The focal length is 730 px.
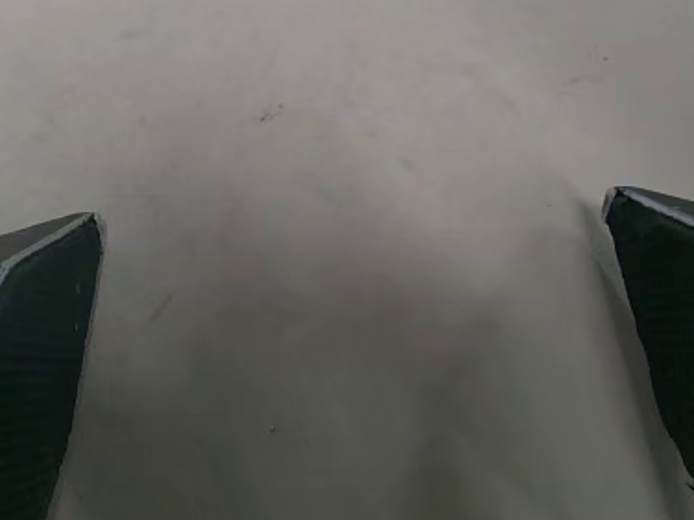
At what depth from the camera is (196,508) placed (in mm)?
88

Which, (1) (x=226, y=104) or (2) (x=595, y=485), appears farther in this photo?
(1) (x=226, y=104)

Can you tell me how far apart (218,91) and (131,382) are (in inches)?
1.98

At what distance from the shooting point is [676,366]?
0.279 feet

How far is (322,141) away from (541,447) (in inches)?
2.15

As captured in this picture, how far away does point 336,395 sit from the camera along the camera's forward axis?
0.316 feet

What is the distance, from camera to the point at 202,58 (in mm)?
121

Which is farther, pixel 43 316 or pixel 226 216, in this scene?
pixel 226 216

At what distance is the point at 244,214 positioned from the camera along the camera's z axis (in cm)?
10.9

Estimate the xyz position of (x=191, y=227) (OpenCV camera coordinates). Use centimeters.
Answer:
(-2.3, -0.5, 10.7)

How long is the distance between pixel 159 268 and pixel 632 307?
6.4 centimetres

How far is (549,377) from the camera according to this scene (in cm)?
9.8

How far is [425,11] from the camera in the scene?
0.128 m

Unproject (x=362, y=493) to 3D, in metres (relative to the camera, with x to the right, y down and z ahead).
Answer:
(0.002, 0.028, 0.091)

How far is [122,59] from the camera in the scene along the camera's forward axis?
12.0cm

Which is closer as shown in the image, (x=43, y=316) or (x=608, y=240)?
(x=43, y=316)

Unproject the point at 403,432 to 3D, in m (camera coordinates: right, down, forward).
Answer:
(0.007, 0.021, 0.095)

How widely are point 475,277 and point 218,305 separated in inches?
1.43

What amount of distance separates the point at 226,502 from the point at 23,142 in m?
0.065

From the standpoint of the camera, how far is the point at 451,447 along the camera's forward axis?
94 millimetres
